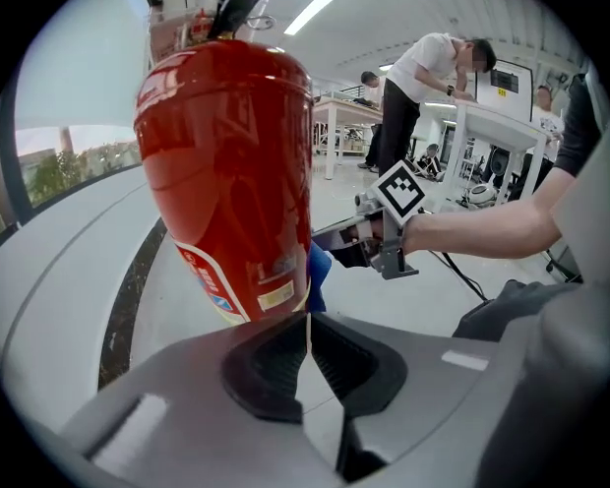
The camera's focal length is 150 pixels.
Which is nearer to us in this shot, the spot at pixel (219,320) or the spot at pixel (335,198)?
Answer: The spot at pixel (219,320).
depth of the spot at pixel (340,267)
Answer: 47.7 centimeters.
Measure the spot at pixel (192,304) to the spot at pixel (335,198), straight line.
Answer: 96.0 centimeters.
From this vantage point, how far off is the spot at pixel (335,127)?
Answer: 112.6 centimeters.
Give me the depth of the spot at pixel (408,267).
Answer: 20.2 centimeters.
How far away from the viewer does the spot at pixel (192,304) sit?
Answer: 35.3 centimeters.
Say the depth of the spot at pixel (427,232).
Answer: 17.9 centimeters.
